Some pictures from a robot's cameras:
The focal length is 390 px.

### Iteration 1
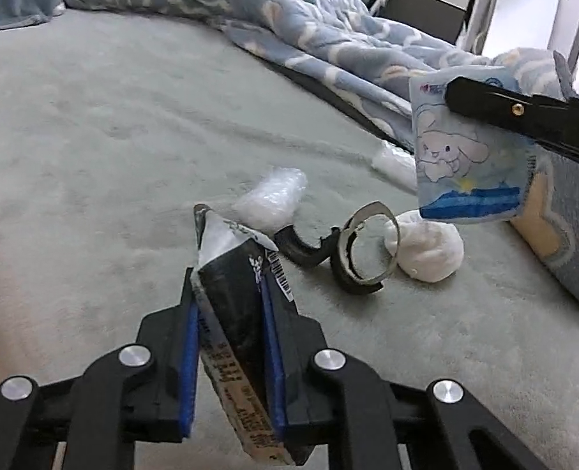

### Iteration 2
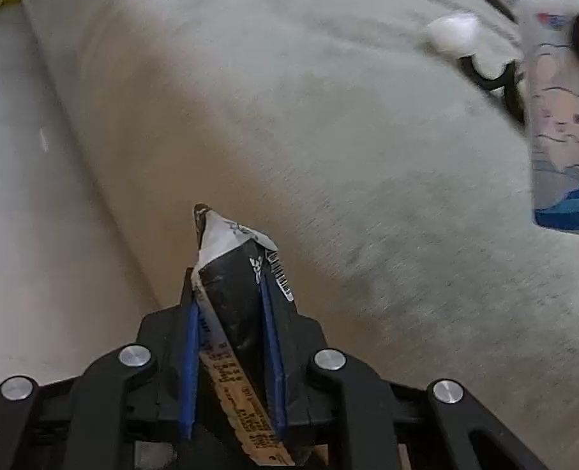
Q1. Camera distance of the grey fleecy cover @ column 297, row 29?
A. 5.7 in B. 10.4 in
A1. B

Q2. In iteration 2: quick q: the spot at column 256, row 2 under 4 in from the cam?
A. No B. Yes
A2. A

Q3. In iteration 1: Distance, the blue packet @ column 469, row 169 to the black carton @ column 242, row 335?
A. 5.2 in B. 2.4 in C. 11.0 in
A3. A

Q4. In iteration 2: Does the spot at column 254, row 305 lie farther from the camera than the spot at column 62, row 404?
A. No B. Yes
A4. B

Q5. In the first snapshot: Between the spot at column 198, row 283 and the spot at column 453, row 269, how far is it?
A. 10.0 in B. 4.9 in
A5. A

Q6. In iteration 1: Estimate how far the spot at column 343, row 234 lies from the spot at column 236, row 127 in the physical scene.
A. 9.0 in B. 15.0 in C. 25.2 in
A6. A

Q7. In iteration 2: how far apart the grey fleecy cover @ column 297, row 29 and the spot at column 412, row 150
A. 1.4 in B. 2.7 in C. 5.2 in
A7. C

